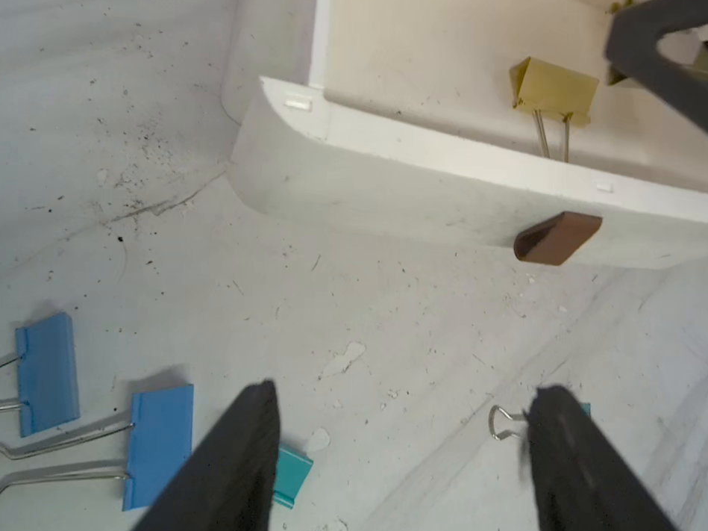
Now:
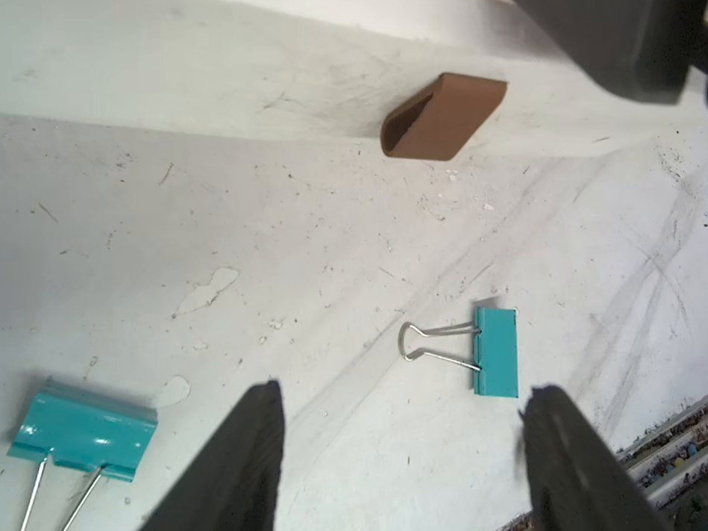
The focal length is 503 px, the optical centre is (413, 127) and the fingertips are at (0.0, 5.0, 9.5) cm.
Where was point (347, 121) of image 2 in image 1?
[491, 235]
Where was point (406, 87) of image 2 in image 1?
[538, 218]
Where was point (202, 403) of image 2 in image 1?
[338, 453]
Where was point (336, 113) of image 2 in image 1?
[486, 230]
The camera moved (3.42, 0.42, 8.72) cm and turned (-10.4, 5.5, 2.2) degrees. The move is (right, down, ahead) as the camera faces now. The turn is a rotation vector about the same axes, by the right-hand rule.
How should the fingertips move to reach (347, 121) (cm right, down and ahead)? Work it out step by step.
Match in image 1: (491, 235)
Lens distortion: small
Without the rotation = (491, 235) rotated by (10.4, -5.5, -2.2) degrees = (443, 139)
Shift in x = 443 - 347 = 96 px
Pixels from centre = 443 - 413 = 30 px
Depth = (focal length * move right - pixels from centre * move ahead) / shift = (503 * 3.42 - 30 * 8.72) / 96 = (1720.26 - 261.6) / 96 = 1458.66 / 96 = 15.2 cm
Right of the camera = (x - centre x) * depth / focal length = (347 - 413) * 15.2 / 503 = -2.0 cm
Down from the camera = (y - centre y) * depth / focal length = (121 - 127) * 15.2 / 503 = -0.2 cm
From the fingertips = (right, down, depth) - fingertips = (-2.0, -0.2, 15.2) - (0.0, 5.0, 9.5) = (-2.0, -5.2, 5.7) cm
Would closing now pinch that exact spot? no
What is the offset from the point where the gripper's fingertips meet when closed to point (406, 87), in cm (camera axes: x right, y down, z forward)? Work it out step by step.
Match in image 1: (538, 218)
Lens distortion: small
Without the rotation = (538, 218) rotated by (10.4, -5.5, -2.2) degrees = (488, 121)
Shift in x = 488 - 406 = 82 px
Pixels from centre = 488 - 413 = 75 px
Depth = (focal length * move right - pixels from centre * move ahead) / shift = (503 * 3.42 - 75 * 8.72) / 82 = (1720.26 - 654) / 82 = 1066.26 / 82 = 13.0 cm
Right of the camera = (x - centre x) * depth / focal length = (406 - 413) * 13.0 / 503 = -0.2 cm
Down from the camera = (y - centre y) * depth / focal length = (87 - 127) * 13.0 / 503 = -1.0 cm
From the fingertips = (right, down, depth) - fingertips = (-0.2, -1.0, 13.0) - (0.0, 5.0, 9.5) = (-0.2, -6.0, 3.5) cm
Would closing now pinch that exact spot? no
